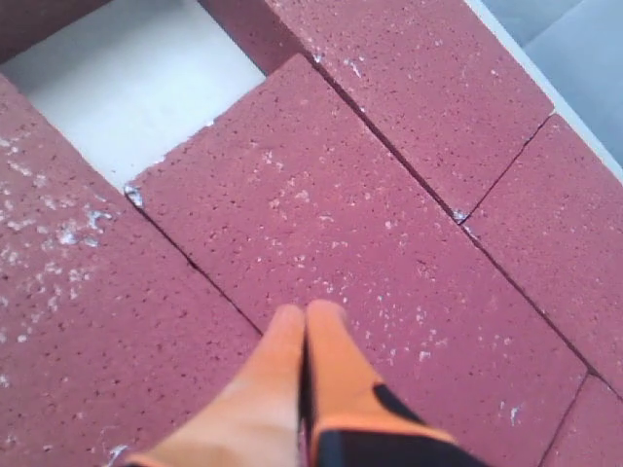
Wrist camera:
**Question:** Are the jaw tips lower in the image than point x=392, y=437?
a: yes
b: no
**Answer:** b

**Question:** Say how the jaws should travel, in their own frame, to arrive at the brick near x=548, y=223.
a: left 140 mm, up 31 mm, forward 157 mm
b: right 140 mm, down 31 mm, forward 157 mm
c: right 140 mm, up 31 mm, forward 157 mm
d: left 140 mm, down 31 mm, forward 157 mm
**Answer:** b

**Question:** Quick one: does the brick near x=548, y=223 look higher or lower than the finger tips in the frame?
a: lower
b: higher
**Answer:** b

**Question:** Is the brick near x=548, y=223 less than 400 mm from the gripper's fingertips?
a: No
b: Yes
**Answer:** b

